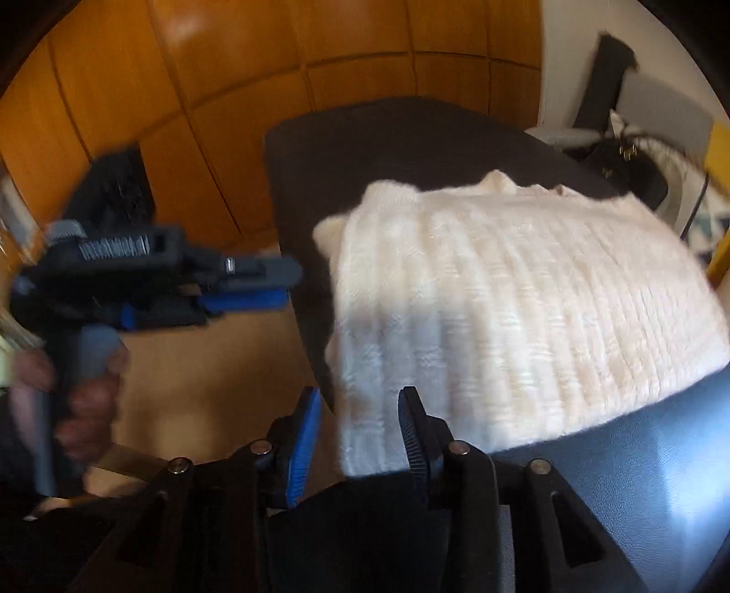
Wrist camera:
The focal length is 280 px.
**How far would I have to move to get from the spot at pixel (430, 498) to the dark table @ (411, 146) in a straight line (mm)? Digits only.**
518

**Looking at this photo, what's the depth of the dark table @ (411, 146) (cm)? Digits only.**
43.9

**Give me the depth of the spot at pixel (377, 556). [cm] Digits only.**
13.2

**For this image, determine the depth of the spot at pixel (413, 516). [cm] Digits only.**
14.6

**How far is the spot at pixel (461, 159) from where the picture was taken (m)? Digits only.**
0.395

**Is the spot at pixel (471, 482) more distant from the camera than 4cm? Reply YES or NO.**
YES

